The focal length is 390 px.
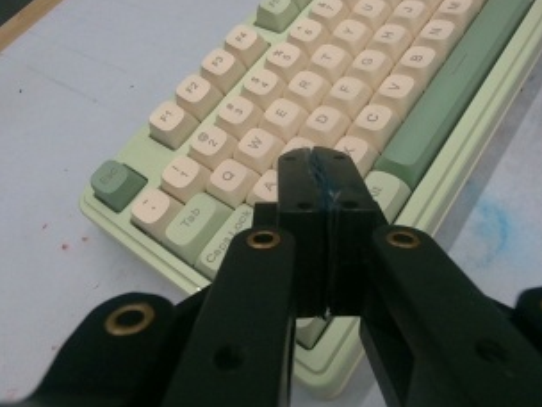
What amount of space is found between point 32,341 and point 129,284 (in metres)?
0.052

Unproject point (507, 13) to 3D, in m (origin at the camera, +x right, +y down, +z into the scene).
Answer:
(0.106, -0.086, 0.169)

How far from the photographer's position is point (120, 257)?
0.197 m

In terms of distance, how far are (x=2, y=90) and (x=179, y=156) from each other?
228mm

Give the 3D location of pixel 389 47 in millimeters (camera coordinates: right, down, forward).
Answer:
(55, -72, 176)

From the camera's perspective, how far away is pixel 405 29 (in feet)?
0.584

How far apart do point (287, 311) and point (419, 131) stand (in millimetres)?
115

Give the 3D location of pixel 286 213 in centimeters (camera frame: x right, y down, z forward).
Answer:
(0.3, 0.2, 8.5)

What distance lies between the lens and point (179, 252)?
15.4cm

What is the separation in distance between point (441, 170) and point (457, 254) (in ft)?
0.112

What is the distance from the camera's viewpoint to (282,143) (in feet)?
0.552

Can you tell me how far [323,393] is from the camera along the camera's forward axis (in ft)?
0.413

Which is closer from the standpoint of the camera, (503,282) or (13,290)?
(503,282)

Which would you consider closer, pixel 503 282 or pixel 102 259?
pixel 503 282

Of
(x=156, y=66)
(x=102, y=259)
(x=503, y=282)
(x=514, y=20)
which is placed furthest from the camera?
(x=156, y=66)

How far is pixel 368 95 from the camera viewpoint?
169mm

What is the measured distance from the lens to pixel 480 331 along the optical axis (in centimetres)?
5.4

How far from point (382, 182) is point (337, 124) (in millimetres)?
35

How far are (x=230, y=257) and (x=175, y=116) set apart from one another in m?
0.124

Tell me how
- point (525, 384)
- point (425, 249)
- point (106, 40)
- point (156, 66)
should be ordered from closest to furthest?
point (525, 384) < point (425, 249) < point (156, 66) < point (106, 40)

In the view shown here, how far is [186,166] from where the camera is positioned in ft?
0.549

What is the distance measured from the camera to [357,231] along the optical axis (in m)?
0.085
